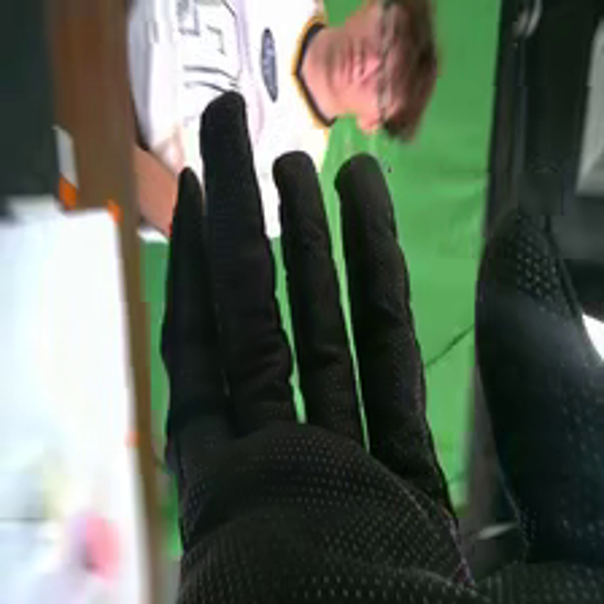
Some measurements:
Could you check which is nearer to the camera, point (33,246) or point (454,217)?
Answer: point (33,246)
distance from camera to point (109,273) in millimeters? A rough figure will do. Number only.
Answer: 321
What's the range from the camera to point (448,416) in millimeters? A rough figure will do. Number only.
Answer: 1348
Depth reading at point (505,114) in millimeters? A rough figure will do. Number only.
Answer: 2107
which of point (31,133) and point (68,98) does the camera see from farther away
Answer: point (68,98)
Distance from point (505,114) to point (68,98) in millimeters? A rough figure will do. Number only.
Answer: 2523
